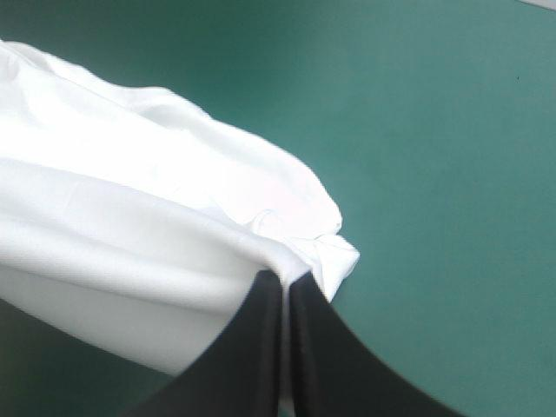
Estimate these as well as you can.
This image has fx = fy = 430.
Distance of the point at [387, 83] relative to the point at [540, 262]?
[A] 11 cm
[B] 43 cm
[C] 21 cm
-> [C] 21 cm
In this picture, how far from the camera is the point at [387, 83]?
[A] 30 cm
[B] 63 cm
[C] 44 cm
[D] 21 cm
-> [C] 44 cm
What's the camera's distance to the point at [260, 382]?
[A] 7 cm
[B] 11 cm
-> [A] 7 cm
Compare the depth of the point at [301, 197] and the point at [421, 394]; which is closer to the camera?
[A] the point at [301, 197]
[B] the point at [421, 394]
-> [B] the point at [421, 394]
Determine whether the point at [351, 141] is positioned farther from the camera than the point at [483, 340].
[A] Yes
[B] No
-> [A] Yes
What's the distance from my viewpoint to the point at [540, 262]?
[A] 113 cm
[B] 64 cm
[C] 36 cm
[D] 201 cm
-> [C] 36 cm
